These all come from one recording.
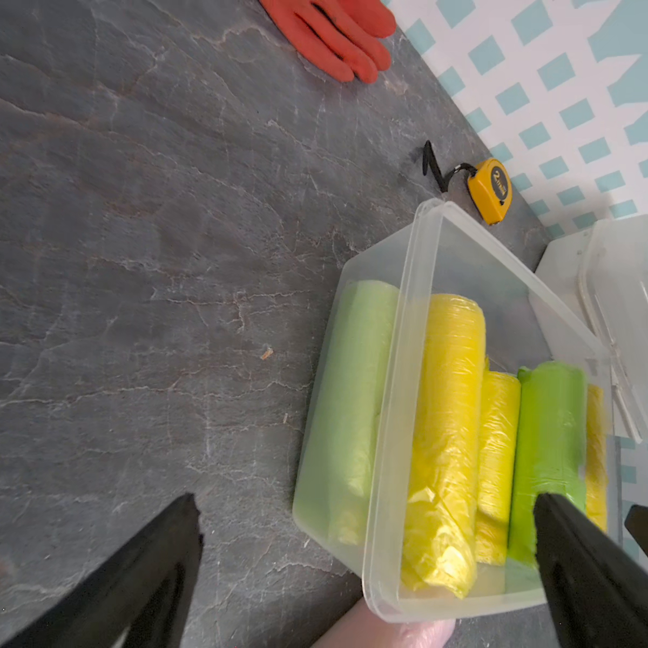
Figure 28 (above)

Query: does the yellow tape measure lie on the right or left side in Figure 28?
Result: right
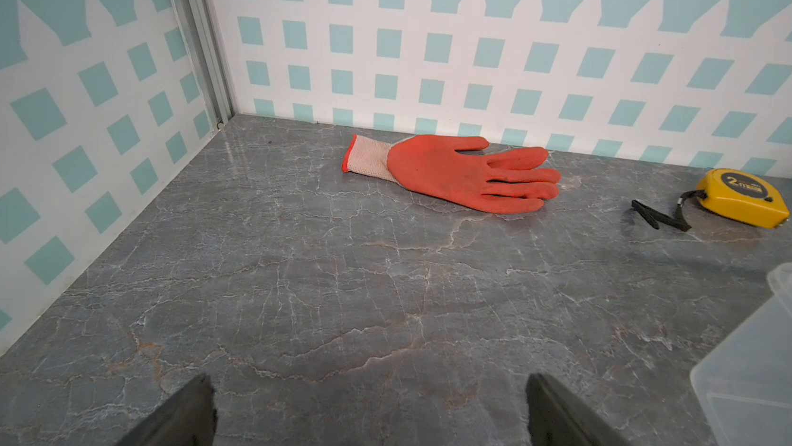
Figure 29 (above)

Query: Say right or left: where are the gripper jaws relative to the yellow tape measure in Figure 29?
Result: left
